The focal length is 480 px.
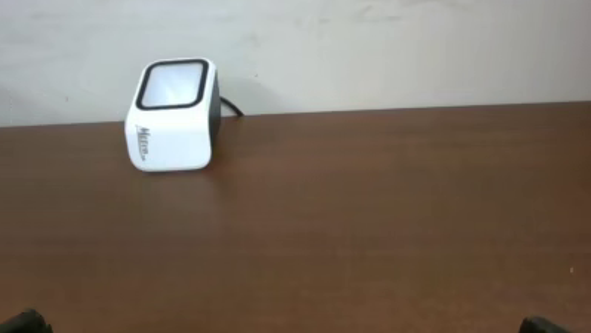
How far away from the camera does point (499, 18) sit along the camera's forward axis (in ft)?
1.811

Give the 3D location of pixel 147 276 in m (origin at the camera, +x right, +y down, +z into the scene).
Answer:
(-0.116, 0.086, 0.372)

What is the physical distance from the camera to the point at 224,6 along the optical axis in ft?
1.843

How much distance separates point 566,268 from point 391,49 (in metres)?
0.323

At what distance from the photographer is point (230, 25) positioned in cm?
57.3

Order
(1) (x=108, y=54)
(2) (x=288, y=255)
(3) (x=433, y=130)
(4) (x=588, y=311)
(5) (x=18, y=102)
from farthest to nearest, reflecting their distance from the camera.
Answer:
(5) (x=18, y=102), (1) (x=108, y=54), (3) (x=433, y=130), (2) (x=288, y=255), (4) (x=588, y=311)

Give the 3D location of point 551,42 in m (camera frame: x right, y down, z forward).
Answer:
(0.297, -0.144, 0.563)

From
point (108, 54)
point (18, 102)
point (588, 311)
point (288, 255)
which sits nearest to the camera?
point (588, 311)

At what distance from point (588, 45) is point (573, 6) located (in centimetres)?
5.2

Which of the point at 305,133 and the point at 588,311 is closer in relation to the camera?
the point at 588,311

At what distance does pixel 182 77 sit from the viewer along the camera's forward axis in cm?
53.7

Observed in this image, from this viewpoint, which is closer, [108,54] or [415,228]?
[415,228]

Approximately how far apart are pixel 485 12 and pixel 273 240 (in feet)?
1.196

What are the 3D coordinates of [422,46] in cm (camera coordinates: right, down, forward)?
(15.1, -14.3, 57.4)

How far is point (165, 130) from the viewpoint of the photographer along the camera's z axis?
1.604 feet

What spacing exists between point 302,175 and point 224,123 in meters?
0.174

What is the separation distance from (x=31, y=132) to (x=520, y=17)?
0.634 m

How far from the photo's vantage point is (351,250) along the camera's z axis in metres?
0.383

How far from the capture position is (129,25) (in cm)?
58.0

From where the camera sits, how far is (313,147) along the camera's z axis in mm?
541

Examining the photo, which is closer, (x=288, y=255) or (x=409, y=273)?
(x=409, y=273)

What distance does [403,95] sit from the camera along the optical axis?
607 millimetres

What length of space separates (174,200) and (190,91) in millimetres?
128
